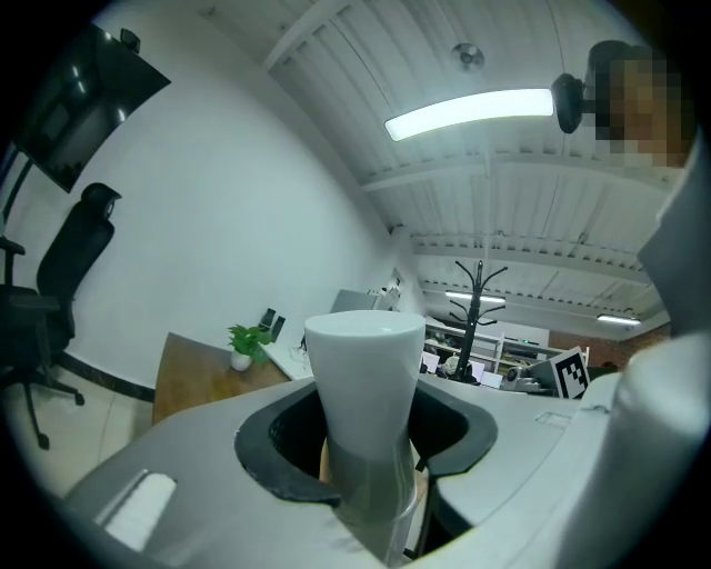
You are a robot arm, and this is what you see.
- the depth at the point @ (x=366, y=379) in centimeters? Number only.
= 6
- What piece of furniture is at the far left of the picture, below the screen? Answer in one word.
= Chair
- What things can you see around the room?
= I can see a white cup-like object, a potted plant, a black office chair, a wall-mounted screen, a coat rack, and ceiling lights.
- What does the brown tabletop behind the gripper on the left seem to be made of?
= Wood or wood-look board
